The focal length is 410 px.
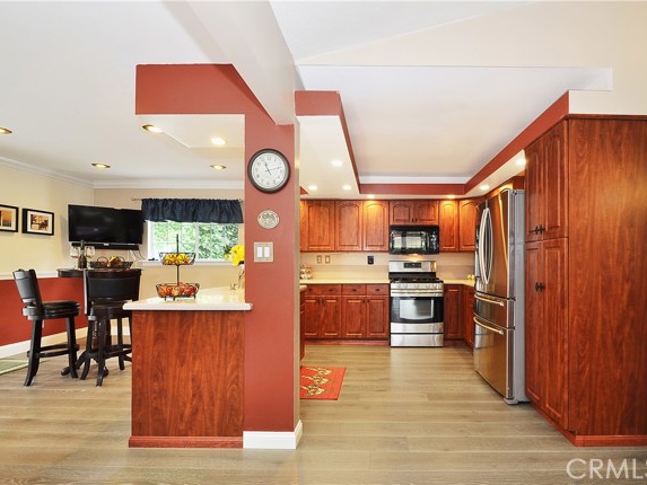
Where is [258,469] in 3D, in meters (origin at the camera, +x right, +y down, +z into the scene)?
(-0.38, 1.32, 2.39)

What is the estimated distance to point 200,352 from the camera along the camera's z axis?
2688 mm

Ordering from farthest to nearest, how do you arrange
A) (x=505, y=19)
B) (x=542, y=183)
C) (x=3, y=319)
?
(x=3, y=319) > (x=542, y=183) > (x=505, y=19)

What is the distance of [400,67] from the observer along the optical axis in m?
2.51

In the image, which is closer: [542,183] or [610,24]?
[610,24]

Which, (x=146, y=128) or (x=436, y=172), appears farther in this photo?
(x=436, y=172)

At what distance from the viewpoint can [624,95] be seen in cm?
265

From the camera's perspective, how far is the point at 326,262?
6.64 m

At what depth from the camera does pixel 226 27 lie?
60.9 inches

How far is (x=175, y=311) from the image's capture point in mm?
2705

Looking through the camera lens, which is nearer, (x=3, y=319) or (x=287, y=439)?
(x=287, y=439)

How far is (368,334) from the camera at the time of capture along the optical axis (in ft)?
19.2

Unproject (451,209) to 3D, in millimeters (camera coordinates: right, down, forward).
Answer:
(1920, -501, 6173)

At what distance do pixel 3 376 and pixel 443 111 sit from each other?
4970 millimetres

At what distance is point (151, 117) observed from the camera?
2.70 m

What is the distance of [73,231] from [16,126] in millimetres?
2268

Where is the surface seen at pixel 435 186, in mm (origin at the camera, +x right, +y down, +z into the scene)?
(1615, -808, 5930)

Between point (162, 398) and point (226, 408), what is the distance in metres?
0.43

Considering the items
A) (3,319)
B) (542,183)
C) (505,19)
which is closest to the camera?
(505,19)

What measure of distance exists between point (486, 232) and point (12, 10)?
3.75m

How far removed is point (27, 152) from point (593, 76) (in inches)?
217

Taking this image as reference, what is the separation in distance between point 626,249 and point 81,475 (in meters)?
3.57

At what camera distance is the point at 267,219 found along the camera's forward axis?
2676 millimetres
